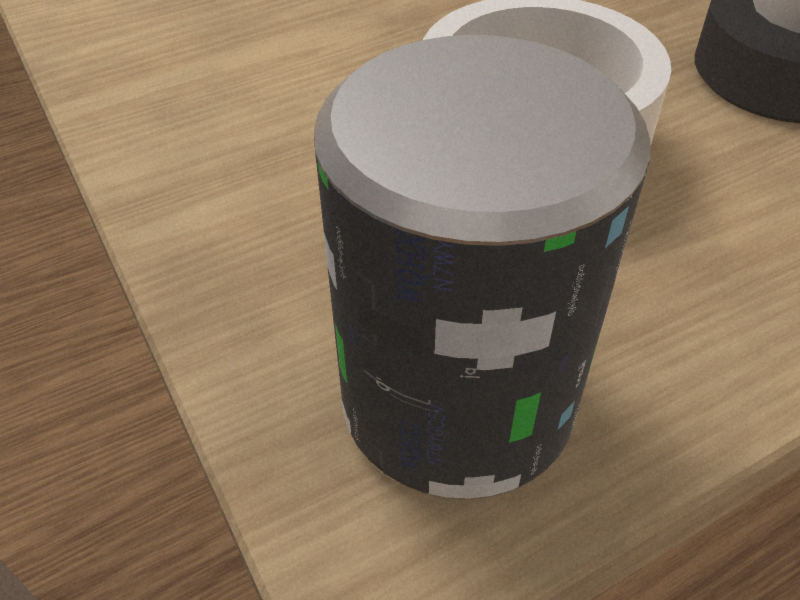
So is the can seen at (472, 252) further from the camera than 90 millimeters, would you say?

yes

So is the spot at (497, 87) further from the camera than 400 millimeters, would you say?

no

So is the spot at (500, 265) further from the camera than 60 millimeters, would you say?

yes

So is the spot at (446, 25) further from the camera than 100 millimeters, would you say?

yes

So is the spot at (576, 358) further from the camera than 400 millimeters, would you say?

no

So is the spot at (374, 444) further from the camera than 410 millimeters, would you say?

no

